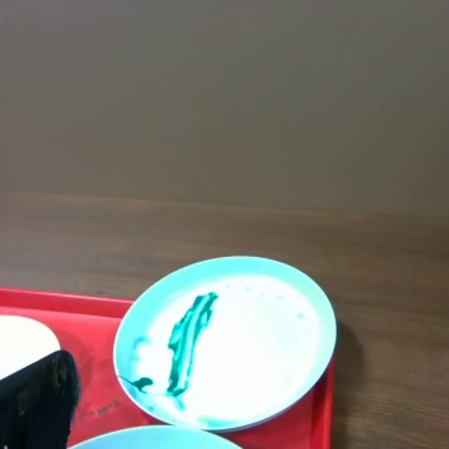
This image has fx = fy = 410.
Which side of the image centre is crowded by the tray at (82, 317), right or left?
=> left
If someone blew on the tray at (82, 317) from the side facing away from the middle of the photo, which way would it drift in the image, left or right?
=> right
